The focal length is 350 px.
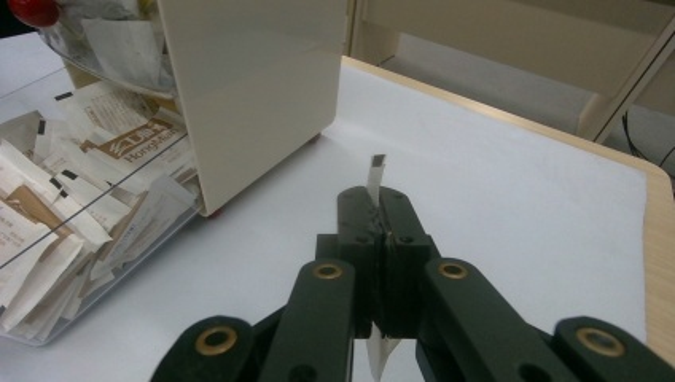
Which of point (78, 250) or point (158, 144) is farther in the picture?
point (158, 144)

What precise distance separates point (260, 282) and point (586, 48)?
57.42 inches

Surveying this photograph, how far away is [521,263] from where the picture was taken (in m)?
0.25

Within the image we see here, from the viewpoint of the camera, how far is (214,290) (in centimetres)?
21.0

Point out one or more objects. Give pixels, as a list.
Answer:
- thin white paper sachet (376, 175)

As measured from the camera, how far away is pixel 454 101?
1.389 feet

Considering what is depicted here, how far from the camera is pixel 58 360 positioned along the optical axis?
0.17m

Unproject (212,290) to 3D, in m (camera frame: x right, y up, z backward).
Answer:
(-0.076, -0.061, -0.210)

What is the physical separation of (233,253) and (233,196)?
0.132 feet

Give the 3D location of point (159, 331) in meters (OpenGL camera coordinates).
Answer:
(-0.097, -0.078, -0.189)

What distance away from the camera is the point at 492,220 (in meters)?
0.28

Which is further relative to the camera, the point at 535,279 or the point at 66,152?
the point at 535,279

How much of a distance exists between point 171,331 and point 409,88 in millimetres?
364

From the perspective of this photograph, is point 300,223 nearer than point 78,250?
No

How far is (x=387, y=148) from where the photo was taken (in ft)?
1.09

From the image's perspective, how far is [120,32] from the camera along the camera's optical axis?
0.497ft

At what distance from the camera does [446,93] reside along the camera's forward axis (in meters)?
0.44

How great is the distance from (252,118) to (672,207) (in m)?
0.38
